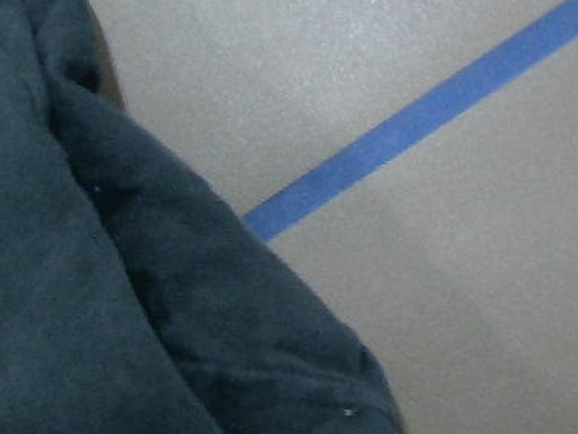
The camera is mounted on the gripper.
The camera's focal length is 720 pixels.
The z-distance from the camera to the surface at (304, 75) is 202 mm.
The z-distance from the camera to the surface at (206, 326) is 172 mm.
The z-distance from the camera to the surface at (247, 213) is 196 mm.
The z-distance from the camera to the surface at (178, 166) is 183 mm.
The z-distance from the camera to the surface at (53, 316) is 168 mm.
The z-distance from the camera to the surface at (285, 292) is 174 mm.
